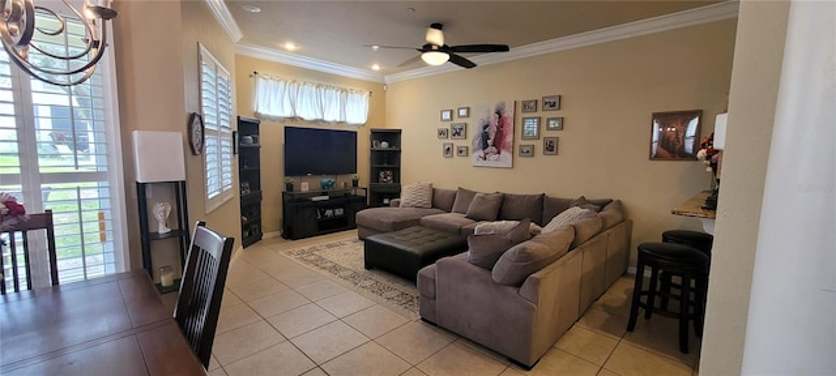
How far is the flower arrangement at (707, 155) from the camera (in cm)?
280.3
